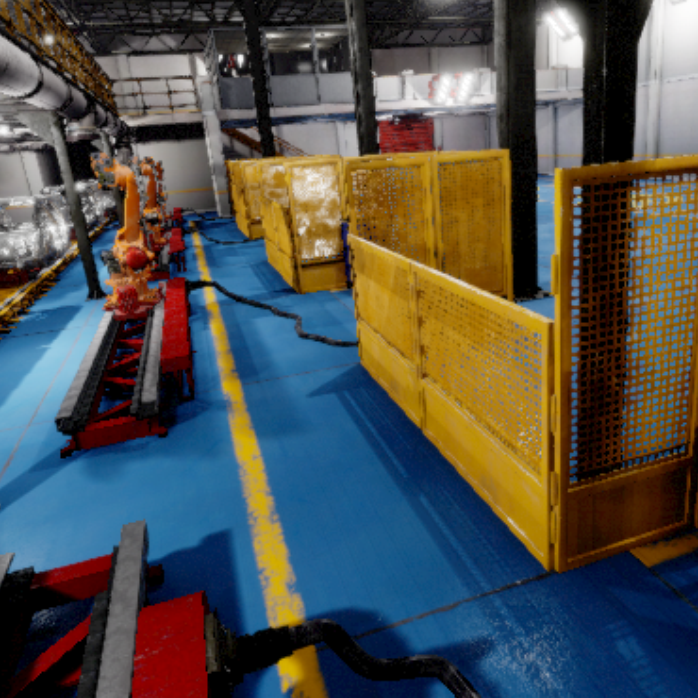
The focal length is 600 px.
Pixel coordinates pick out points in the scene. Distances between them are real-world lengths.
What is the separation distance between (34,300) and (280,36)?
60.9 feet

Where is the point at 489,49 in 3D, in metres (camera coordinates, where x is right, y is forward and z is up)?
(9.17, 37.68, 19.29)

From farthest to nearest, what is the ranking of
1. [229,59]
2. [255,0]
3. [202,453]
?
[229,59], [255,0], [202,453]

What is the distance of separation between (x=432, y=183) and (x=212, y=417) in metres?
3.46

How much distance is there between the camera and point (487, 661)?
292 cm

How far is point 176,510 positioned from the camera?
4.56m

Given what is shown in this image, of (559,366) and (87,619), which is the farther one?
(87,619)

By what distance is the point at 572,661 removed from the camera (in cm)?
285

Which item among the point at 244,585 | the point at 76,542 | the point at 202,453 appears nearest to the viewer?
the point at 244,585

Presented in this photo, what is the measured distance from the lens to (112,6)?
27.7m

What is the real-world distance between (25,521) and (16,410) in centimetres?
256

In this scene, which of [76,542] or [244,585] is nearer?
[244,585]

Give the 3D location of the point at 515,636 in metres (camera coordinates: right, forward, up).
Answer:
(0.86, 3.03, -1.45)

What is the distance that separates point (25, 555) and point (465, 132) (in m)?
39.8

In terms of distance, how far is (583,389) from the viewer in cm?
312

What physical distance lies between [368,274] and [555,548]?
3.50m

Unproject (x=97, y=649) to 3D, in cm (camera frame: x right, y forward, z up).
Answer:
(-114, 293, -138)

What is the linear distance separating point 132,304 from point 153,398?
12.1ft

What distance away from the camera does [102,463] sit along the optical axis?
5417 millimetres

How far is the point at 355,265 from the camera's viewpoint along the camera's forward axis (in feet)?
21.7

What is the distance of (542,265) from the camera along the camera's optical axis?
11.2 metres

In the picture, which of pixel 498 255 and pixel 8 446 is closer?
pixel 8 446

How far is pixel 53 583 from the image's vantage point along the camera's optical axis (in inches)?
141
